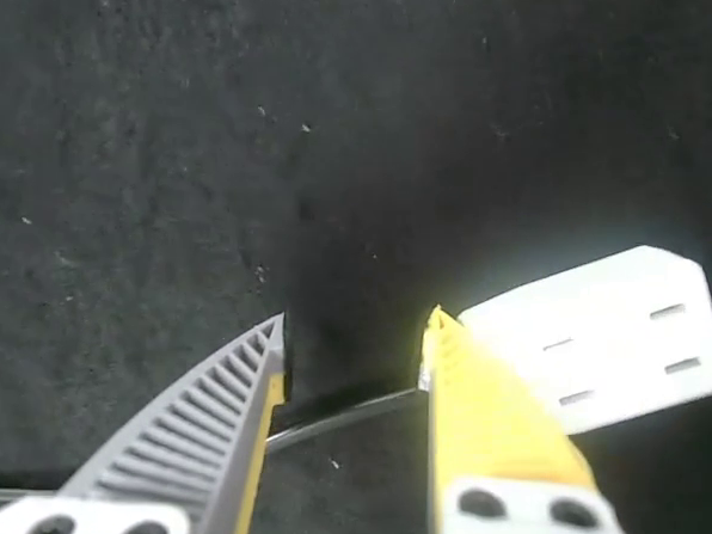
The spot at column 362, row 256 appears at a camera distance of 130 millimeters.
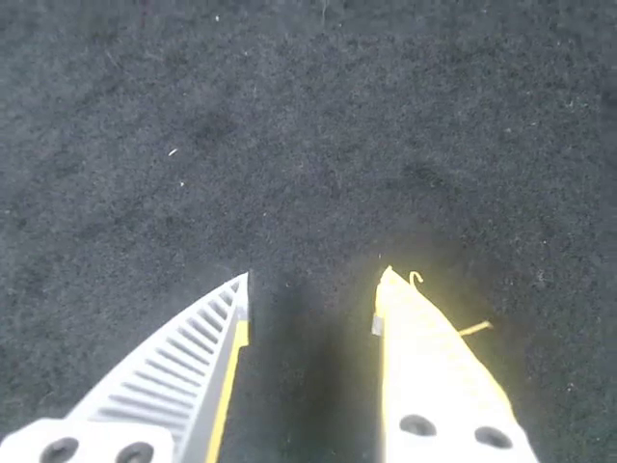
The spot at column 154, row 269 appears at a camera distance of 139 millimeters.
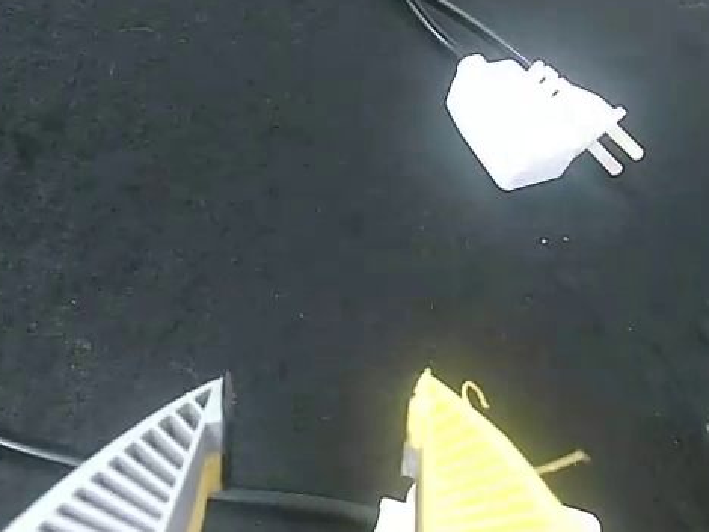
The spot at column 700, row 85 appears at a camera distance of 318 millimeters.
